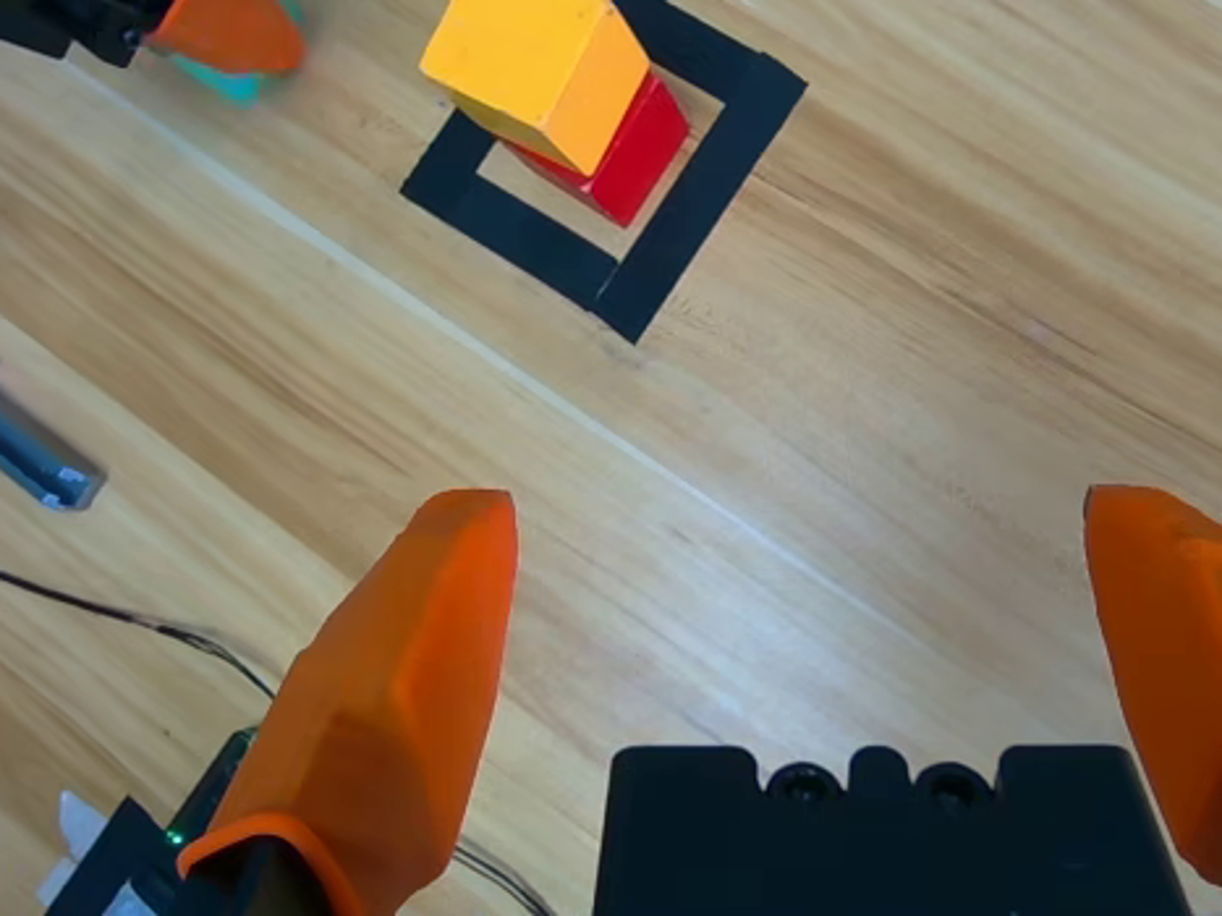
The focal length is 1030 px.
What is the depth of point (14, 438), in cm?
35.7
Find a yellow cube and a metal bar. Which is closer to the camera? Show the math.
Yellow cube: pixel (529, 53), depth ≈ 26.3 cm
Metal bar: pixel (3, 438), depth ≈ 35.8 cm
Comparison: 26.3 < 35.8
Closer: yellow cube
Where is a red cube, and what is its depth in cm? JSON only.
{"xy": [637, 142], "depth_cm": 30.8}
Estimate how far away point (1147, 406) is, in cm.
31.1
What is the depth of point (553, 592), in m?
0.336
